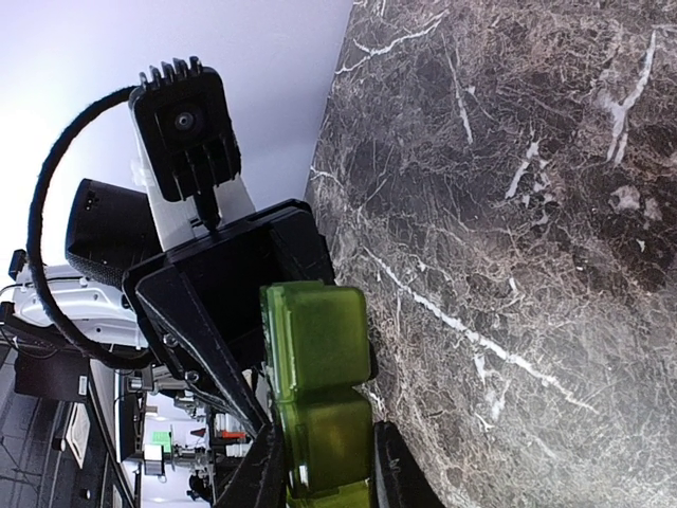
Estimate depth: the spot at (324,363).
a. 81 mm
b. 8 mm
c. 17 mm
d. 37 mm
a
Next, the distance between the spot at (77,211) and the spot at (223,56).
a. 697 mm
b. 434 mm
b
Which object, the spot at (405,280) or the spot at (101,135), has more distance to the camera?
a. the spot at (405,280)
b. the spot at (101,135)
b
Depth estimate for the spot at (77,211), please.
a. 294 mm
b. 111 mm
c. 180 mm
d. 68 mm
c
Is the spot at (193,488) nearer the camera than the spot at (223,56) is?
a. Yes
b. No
b
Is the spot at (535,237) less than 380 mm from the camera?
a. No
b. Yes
b
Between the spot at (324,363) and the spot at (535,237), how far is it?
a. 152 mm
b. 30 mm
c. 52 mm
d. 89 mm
a
